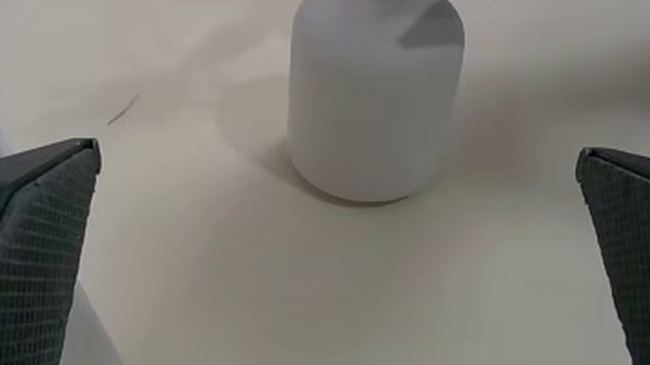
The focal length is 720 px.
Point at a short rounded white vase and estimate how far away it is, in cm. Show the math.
Location: (378, 46)
Edges: (291, 79), (456, 89)
Apparent size = sqrt((456 - 291)^2 + (89 - 79)^2) = 165 px
Physical size: about 6.7 cm
Depth = focal length * physical size / apparent size = 720 * 6.7 / 165 = 29.2 cm
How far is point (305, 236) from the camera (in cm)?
29.7
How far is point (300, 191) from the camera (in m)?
0.318
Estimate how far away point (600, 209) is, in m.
0.100
